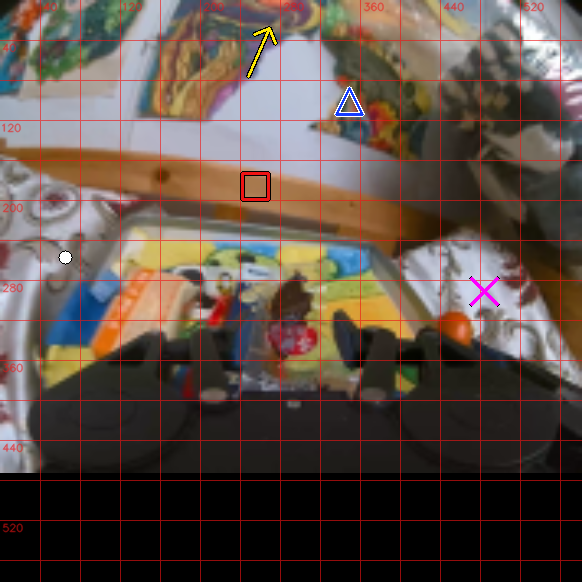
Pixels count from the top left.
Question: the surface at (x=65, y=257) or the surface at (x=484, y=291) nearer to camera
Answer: The surface at (x=65, y=257).

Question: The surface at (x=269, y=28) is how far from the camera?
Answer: Around 343 millimeters.

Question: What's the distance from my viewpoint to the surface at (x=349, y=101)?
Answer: Around 420 millimeters.

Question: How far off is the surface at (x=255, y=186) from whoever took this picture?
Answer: Around 369 millimeters.

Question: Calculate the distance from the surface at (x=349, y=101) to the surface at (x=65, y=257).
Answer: Around 471 millimeters.

